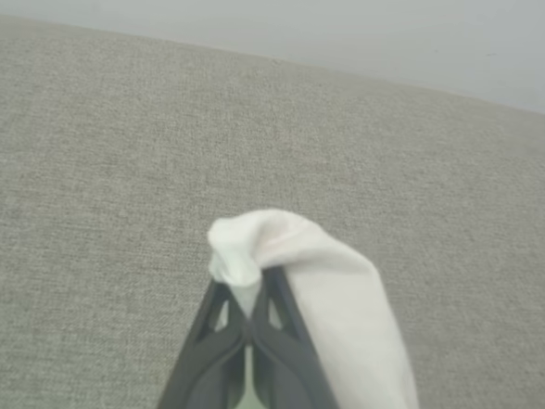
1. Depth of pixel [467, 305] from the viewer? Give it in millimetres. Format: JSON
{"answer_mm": 196}
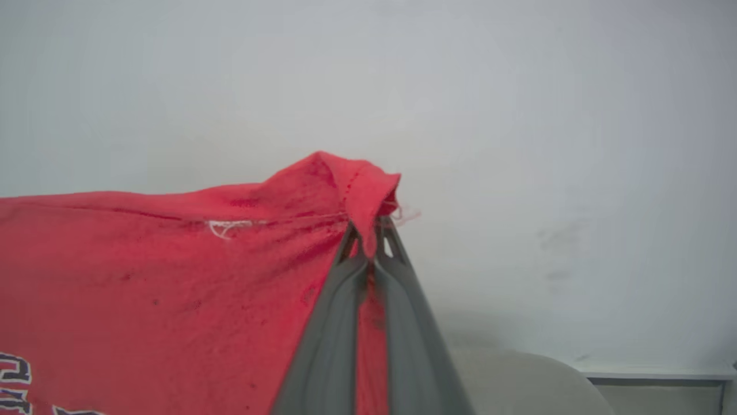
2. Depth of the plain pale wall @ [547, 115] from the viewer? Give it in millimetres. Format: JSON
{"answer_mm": 381}
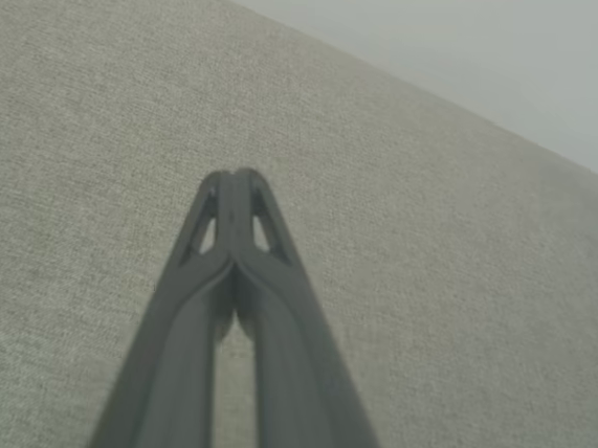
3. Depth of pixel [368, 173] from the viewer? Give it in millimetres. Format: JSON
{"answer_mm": 328}
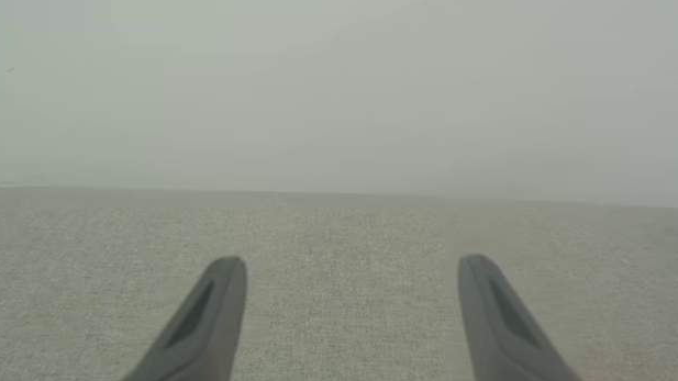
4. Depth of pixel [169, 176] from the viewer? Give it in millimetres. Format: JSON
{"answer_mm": 691}
